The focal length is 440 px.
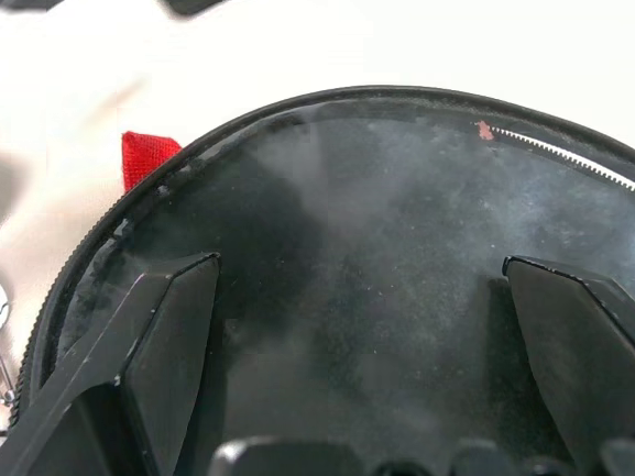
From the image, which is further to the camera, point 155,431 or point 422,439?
point 422,439

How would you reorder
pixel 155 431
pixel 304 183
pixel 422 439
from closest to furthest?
pixel 155 431 → pixel 422 439 → pixel 304 183

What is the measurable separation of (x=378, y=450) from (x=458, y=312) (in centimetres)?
3.7

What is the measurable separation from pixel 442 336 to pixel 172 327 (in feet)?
0.20

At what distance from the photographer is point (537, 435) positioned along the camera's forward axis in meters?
0.09

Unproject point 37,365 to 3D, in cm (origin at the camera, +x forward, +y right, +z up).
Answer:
(9.2, -5.9, -2.7)

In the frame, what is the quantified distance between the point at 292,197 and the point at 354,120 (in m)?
0.04

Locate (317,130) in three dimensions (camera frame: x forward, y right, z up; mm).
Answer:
(142, 0, 35)

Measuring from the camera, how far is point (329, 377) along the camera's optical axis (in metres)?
0.10

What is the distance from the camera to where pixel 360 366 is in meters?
0.10

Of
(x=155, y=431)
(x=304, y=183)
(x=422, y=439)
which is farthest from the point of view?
(x=304, y=183)

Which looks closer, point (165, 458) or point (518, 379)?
point (165, 458)

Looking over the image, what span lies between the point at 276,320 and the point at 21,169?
0.12 m

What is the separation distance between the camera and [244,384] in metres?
0.10

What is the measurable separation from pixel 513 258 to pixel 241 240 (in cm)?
7.0

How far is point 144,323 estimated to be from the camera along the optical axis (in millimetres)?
66

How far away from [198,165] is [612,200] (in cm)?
12.2

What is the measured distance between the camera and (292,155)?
136 millimetres

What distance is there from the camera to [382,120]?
143 millimetres

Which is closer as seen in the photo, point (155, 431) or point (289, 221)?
point (155, 431)

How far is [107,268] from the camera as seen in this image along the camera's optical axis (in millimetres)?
114

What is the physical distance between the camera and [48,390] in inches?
2.32

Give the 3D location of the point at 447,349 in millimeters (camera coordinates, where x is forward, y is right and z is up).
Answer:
(99, 30, -25)
